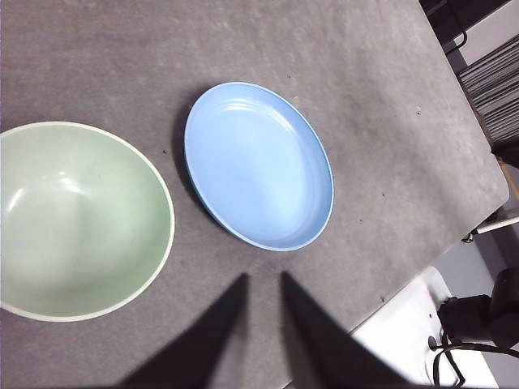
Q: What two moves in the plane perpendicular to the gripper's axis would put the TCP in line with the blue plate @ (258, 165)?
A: Move the gripper 0.4 in to the left and 1.8 in down.
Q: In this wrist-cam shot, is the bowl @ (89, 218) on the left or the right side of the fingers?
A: The answer is left.
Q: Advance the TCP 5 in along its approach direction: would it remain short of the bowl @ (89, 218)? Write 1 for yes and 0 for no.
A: 1
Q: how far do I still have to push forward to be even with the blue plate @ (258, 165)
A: 11.9 in ahead.
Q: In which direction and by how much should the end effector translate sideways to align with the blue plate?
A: Should be 0.4 in to the left.
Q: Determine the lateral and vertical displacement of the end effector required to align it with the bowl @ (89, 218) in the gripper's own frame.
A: Aligning the claw with the bowl @ (89, 218) in the end effector's frame takes 5.6 in to the left and 2.0 in down.
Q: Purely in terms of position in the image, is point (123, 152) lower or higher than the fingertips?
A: In the image, point (123, 152) appears higher than the fingertips.
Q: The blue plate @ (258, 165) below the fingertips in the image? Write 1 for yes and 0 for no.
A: 0.
